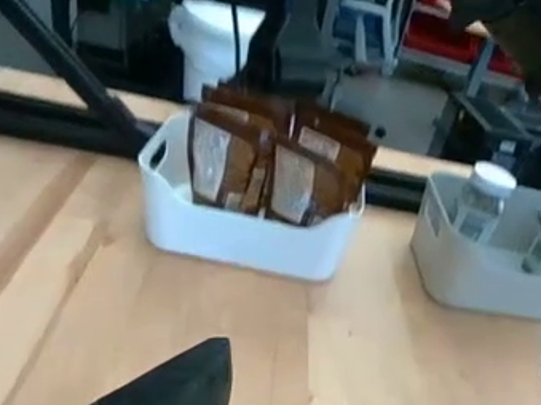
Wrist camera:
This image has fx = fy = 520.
1. How far to the side of the end effector does the packet at pixel (307, 187) lie? Spell it out.
left by three centimetres
2. For alignment with the white-lidded jar at pixel (490, 185), is a left correction of the hand required? (yes/no)
no
3. What is the depth gap between the gripper fingertips and the white-lidded jar at pixel (490, 185), along the approach direction only? Spell it out.
thirty-nine centimetres
4. What's the remaining forward stroke to the packet at pixel (307, 187)? Spell it out.
thirty-five centimetres
